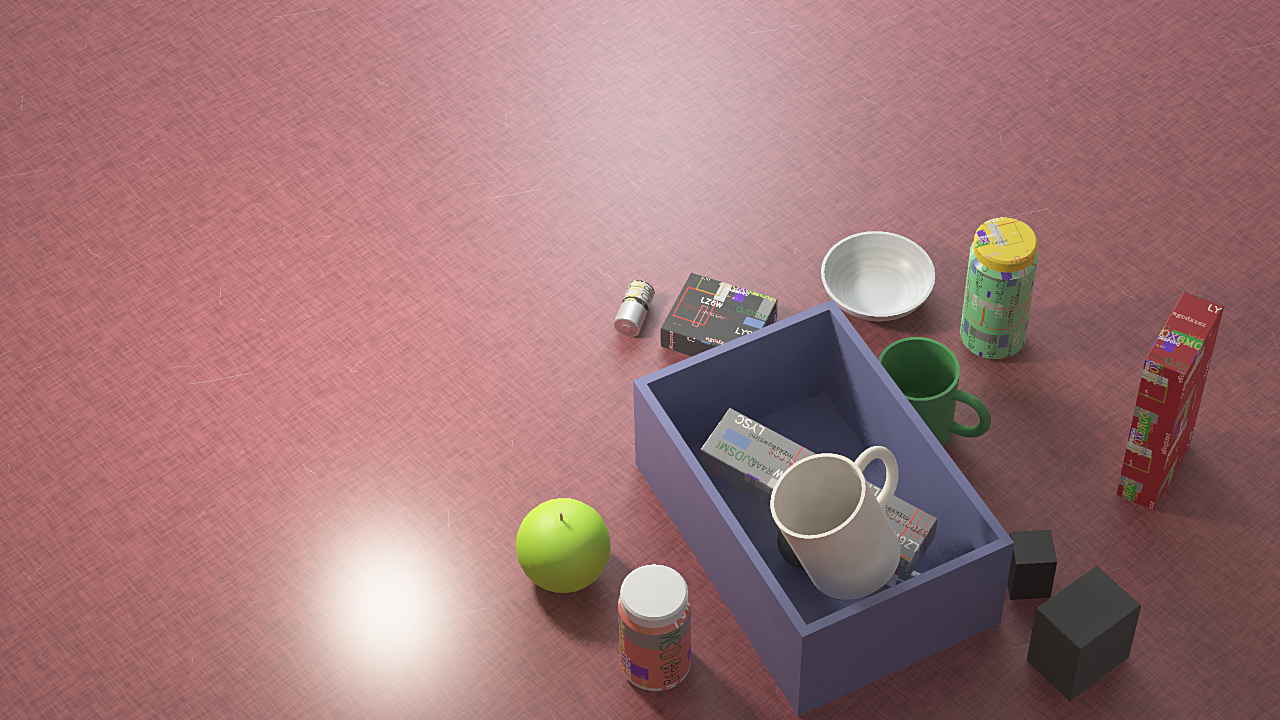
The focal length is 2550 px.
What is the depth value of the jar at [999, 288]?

It's about 2.29 m away.

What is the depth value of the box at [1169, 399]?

It's about 2.15 m away.

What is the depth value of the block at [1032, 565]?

It's about 2.17 m away.

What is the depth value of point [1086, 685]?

It's about 2.14 m away.

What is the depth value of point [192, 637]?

It's about 2.20 m away.

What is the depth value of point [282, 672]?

It's about 2.17 m away.

